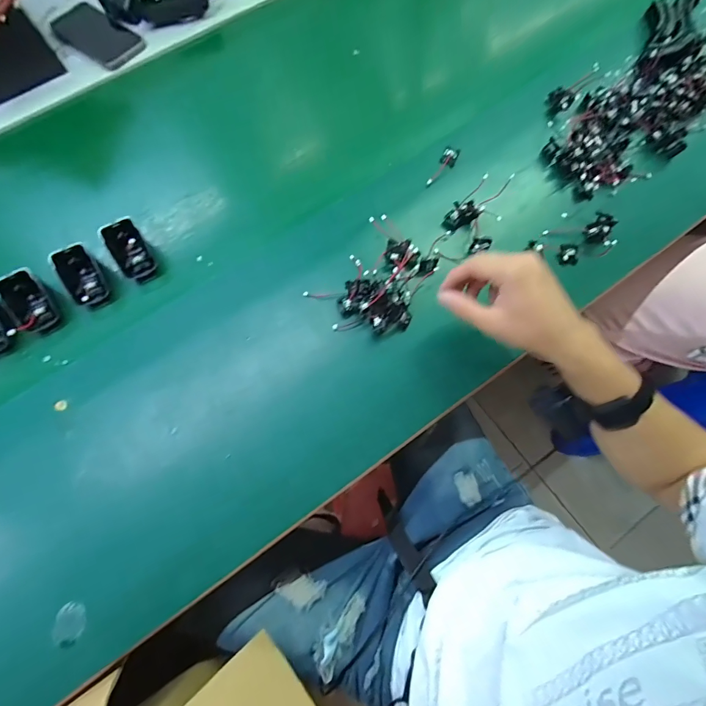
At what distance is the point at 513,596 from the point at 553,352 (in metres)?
0.243

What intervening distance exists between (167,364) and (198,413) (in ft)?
0.232

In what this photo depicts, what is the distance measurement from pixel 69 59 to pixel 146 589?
0.773 meters

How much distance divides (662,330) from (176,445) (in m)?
0.708

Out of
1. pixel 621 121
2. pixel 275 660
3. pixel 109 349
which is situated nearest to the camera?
pixel 275 660

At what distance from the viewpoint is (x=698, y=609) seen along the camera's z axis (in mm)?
225

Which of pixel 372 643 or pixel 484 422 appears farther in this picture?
pixel 484 422

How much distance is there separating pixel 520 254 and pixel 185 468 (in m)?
0.410

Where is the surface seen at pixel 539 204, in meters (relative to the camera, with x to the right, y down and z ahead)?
(0.253, -0.201, 0.501)

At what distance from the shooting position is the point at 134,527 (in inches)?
15.59

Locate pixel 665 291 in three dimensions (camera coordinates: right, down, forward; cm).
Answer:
(45.4, -8.9, 53.8)

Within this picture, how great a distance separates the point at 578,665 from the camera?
10.48 inches

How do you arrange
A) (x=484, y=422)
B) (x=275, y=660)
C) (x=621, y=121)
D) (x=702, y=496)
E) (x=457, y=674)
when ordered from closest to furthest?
(x=702, y=496), (x=457, y=674), (x=275, y=660), (x=621, y=121), (x=484, y=422)

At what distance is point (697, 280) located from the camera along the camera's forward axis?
0.529 metres

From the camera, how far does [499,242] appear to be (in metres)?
0.516

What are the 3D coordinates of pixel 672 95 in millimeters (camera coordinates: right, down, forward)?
(457, -369, 530)

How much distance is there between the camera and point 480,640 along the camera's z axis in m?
0.349

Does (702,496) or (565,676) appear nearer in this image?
(565,676)

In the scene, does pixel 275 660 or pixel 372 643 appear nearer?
pixel 275 660

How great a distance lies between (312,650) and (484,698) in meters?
0.219

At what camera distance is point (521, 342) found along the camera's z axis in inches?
13.64

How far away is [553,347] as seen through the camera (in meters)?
0.339

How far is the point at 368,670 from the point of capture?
0.449 m
